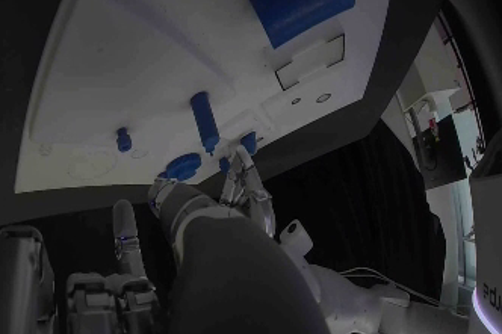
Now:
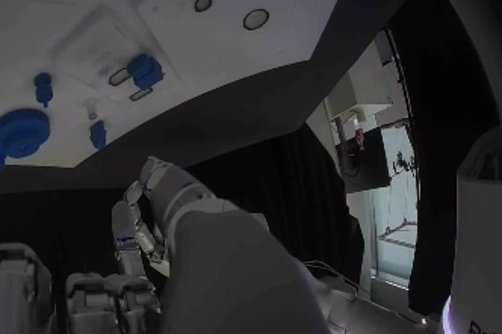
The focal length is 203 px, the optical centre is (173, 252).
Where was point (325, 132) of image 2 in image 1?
[401, 125]
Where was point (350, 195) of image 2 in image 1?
[430, 191]
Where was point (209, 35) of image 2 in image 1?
[297, 110]
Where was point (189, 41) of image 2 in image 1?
[286, 115]
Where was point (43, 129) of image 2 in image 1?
[198, 165]
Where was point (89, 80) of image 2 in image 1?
[231, 139]
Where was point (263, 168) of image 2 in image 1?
[343, 171]
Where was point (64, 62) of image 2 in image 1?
[222, 133]
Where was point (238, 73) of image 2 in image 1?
[314, 119]
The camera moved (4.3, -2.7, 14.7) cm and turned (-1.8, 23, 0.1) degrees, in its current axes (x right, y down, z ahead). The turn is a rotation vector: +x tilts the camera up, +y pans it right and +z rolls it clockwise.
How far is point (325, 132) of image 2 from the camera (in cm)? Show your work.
In image 1: (401, 125)
Lens distortion: too large to triangulate
Estimated depth ≈ 122.8 cm
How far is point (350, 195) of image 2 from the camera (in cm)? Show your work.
In image 1: (430, 191)
Lens distortion: too large to triangulate
Estimated depth ≈ 129.7 cm
